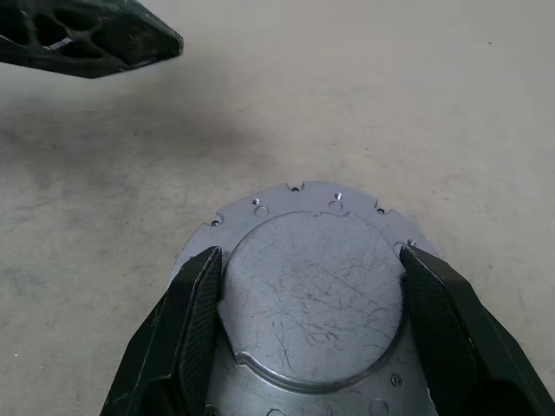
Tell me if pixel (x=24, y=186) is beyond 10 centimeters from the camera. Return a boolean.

true

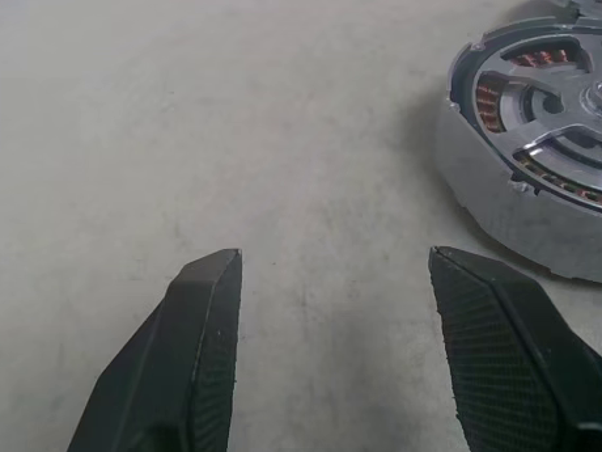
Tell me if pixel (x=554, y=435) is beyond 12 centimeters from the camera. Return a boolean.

false

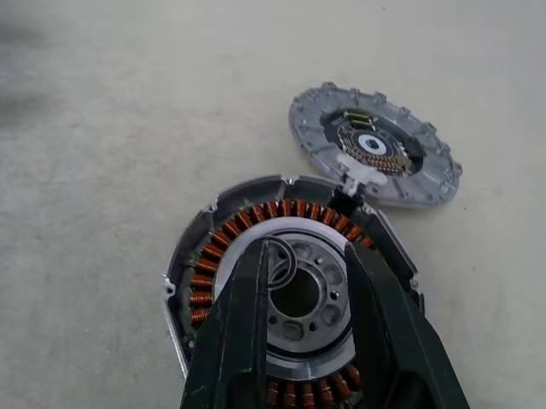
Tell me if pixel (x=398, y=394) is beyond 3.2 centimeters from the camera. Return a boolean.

true

